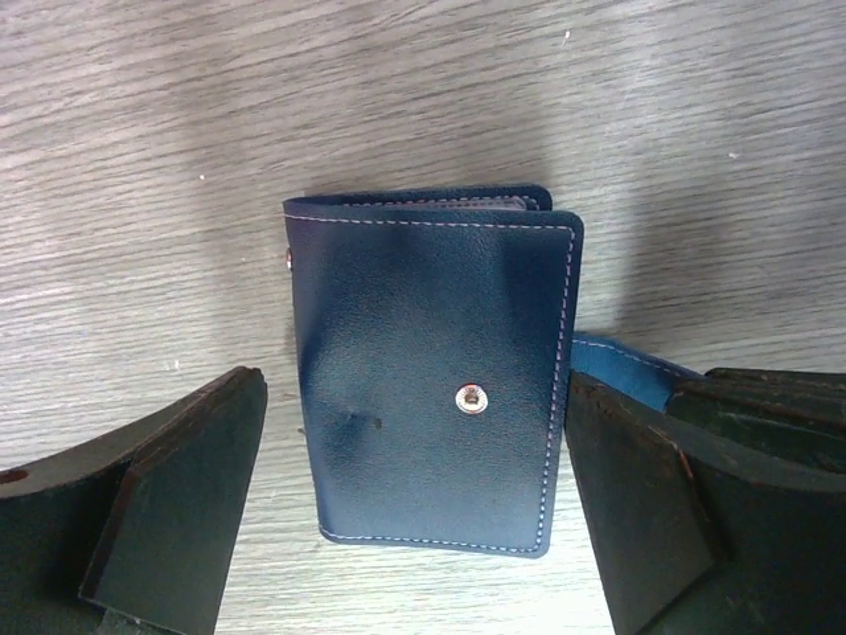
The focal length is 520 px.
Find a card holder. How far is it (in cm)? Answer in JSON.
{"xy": [436, 294], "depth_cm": 13.4}
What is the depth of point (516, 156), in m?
0.139
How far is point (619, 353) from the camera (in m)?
0.148
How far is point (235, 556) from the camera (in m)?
0.196
